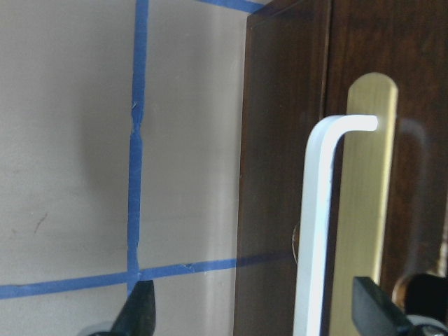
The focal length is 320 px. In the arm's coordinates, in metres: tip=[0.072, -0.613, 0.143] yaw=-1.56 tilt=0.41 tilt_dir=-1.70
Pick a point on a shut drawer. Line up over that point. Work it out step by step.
Shut drawer: at (421, 139)
Where the gripper would land: (176, 209)
Offset right in the picture ≈ 0.070 m
Offset up in the picture ≈ 0.071 m
Picture right, in the arm's axes = (cos(yaw), sin(yaw)) = (cos(-1.56), sin(-1.56)) = (0.011, -1.000)
Picture up, in the arm's axes = (-sin(yaw), cos(yaw)) = (1.000, 0.011)
Move = offset right × picture right + offset up × picture up = 0.070 × (0.011, -1.000) + 0.071 × (1.000, 0.011) = (0.072, -0.069) m
New position = tip + move = (0.072, -0.613) + (0.072, -0.069) = (0.144, -0.682) m
Distance to move = √(0.072² + (-0.069)²) = 0.100 m
Lined up already (within 0.02 m)? 0.100 ≥ 0.02, so no
